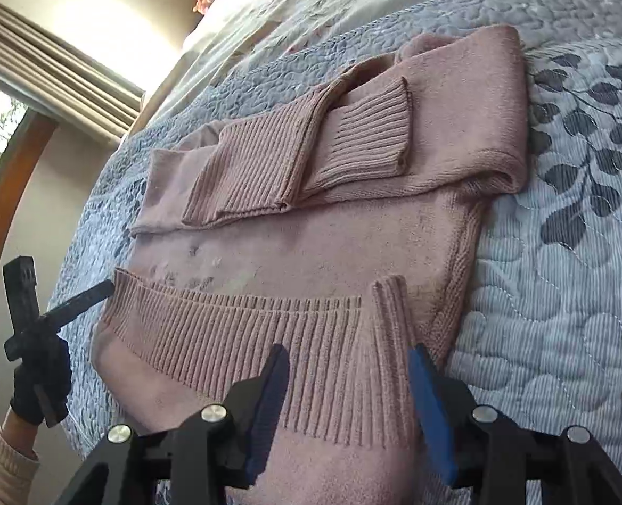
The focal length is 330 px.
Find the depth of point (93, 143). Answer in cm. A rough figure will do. 124 centimeters, roughly.
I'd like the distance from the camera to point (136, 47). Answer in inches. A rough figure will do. Somewhere near 52 inches.
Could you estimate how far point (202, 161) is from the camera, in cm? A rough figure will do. Estimated at 43 centimeters.
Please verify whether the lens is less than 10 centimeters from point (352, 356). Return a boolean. false
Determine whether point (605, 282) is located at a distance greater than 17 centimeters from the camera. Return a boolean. false
